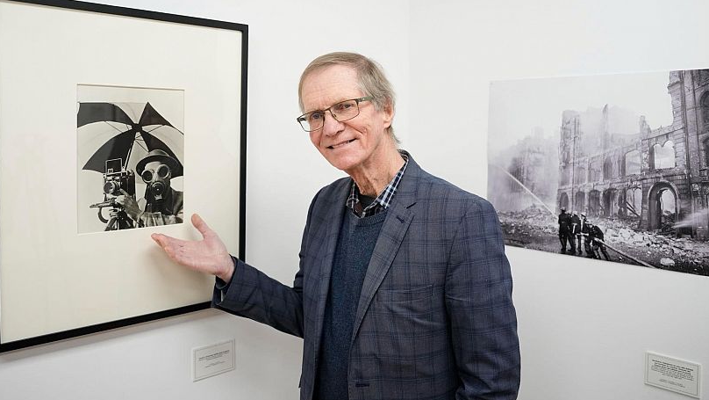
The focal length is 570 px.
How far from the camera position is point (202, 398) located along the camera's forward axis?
5.05 ft

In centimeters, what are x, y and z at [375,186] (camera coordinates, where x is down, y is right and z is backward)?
(-3, 5, -135)

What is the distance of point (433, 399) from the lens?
1239 millimetres

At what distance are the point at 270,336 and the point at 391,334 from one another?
582 millimetres

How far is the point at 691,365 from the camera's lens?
1.48 m

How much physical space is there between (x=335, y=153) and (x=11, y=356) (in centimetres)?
81

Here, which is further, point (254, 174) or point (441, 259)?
point (254, 174)

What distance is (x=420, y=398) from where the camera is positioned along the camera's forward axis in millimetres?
1232

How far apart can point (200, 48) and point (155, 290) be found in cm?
60

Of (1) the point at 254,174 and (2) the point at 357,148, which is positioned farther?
(1) the point at 254,174

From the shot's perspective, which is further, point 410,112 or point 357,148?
point 410,112

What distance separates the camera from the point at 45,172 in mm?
1181

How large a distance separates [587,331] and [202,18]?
1.35m

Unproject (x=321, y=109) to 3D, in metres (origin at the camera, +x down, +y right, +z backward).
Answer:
(-0.20, -0.07, -1.28)

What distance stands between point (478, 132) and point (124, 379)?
1.27 meters

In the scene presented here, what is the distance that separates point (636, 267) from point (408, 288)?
724 millimetres

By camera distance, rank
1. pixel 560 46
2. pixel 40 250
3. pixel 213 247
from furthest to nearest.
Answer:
pixel 560 46 > pixel 213 247 > pixel 40 250

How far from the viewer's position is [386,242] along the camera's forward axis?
1253mm

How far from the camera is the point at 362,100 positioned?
1273 millimetres

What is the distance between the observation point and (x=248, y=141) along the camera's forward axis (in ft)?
5.22

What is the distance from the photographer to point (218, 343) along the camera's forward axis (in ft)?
5.13

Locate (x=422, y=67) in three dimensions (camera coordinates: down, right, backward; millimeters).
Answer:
(-472, 242, -2040)

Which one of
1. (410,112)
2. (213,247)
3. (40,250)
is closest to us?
(40,250)
